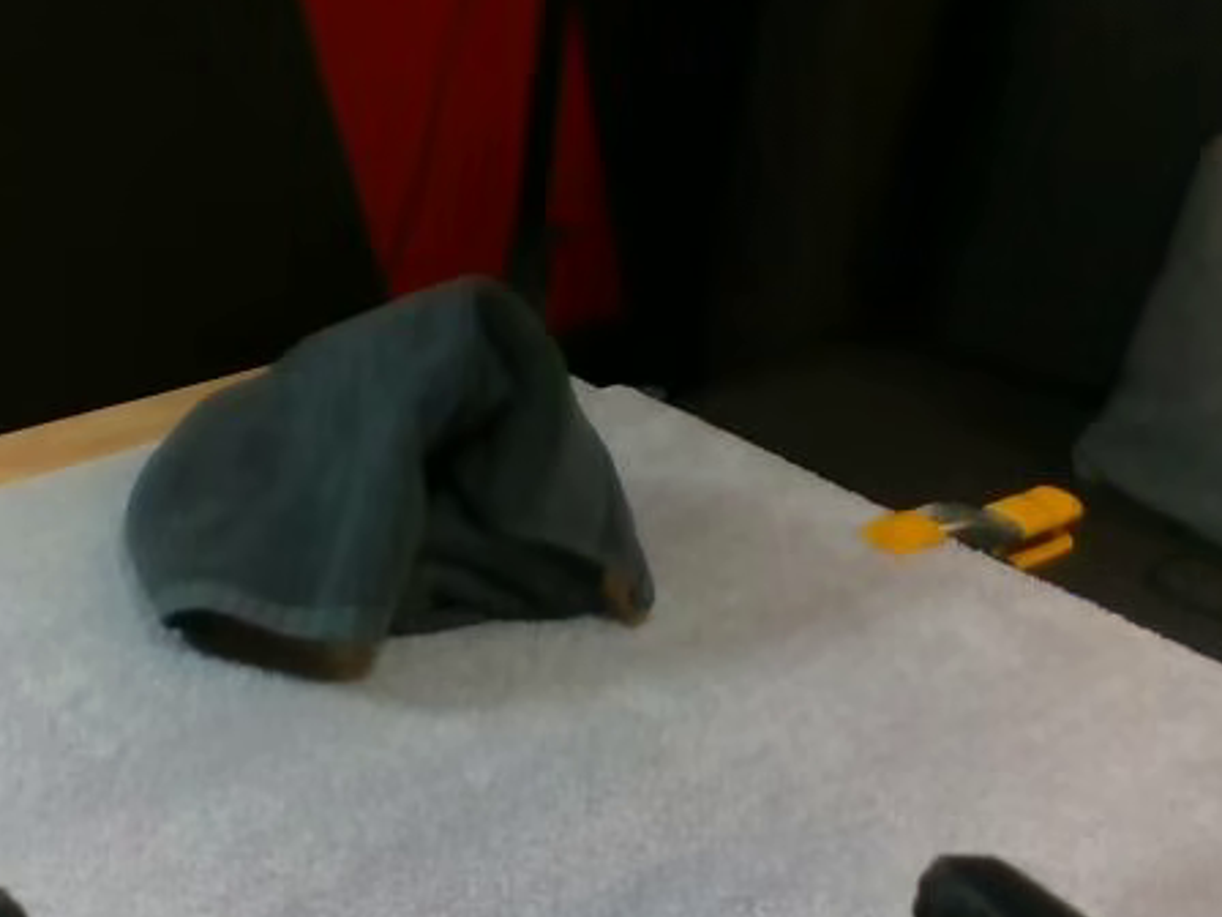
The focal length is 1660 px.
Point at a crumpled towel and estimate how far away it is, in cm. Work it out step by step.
Pixel: (388, 484)
Edges: (133, 578), (598, 435)
Apparent span = √((598 - 133)² + (578 - 435)²) = 486 px
Actual span ≈ 21.0 cm
Depth = focal length × actual span / apparent span = 1660 × 21.0 / 486 = 71.7 cm
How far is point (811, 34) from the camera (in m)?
1.359
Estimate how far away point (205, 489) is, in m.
0.726
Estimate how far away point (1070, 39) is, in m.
1.344
